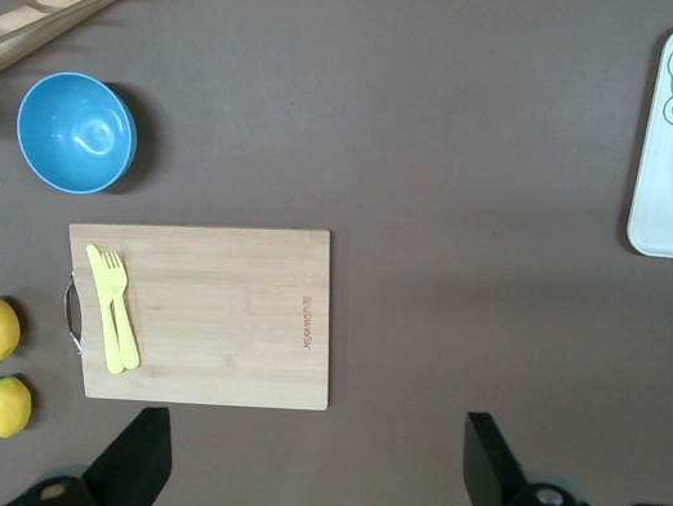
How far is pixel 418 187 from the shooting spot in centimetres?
60.6

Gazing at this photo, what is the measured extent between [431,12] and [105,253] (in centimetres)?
49.4

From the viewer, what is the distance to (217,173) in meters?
0.620

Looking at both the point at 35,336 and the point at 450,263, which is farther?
the point at 35,336

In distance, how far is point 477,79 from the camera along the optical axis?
57.6cm

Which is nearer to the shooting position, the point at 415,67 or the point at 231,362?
the point at 415,67

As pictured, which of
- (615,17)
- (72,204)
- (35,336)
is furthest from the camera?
(35,336)

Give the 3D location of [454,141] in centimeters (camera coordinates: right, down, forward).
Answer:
(14.1, -13.3, 59.1)

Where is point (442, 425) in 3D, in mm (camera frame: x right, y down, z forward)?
(143, 231, 666)

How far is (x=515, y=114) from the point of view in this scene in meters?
0.580

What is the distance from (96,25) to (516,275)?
23.31 inches

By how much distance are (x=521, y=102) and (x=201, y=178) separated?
395 mm

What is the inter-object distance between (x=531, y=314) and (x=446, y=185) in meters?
0.198

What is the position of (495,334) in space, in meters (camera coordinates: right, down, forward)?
(0.205, 0.105, 0.636)

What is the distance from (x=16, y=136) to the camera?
2.065 feet

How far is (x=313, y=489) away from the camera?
70.0 centimetres

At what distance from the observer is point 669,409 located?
638 mm

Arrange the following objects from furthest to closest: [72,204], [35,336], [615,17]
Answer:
[35,336] > [72,204] > [615,17]

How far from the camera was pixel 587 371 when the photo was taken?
63.6cm

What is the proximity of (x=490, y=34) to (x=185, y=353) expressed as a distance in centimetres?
54.4

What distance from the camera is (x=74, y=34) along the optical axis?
1.967 ft

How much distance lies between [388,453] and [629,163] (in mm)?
481

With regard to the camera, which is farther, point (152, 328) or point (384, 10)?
point (152, 328)
